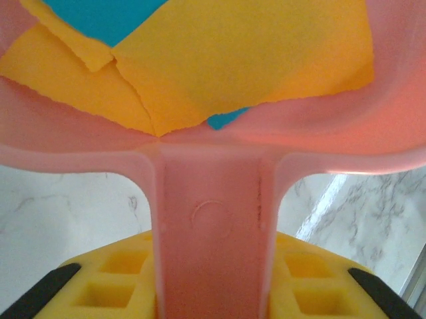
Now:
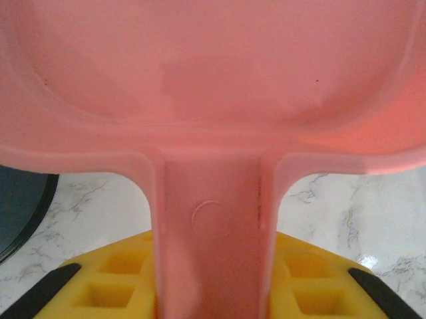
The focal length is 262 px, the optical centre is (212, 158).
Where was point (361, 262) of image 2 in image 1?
[313, 206]
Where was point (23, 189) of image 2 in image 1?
out of view
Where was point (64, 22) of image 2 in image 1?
out of view
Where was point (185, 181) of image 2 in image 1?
moved
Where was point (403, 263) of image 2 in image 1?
[355, 191]
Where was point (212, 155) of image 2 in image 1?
moved
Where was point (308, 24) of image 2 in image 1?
out of view
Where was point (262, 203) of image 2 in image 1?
moved
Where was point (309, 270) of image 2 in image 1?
moved
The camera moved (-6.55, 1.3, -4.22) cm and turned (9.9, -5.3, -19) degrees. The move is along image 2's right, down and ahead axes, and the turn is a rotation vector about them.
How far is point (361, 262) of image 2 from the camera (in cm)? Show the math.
Match in image 1: (313, 206)
Lens distortion: small
Without the rotation = (313, 206) rotated by (-9.9, 5.3, 19) degrees = (317, 295)
Parallax in x = 317 - 361 = -44 px
Pixels from centre = 317 - 212 = 105 px
Depth = (focal length · move right - pixels from centre · move ahead) / parallax = (262 · (-6.55) - 105 · (-4.22)) / (-44) = (-1716.1 - (-443.1)) / (-44) = -1273 / (-44) = 28.9 cm
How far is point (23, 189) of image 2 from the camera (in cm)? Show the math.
Match in image 1: out of view, so can't triangulate
Depth ≈ 23.5 cm
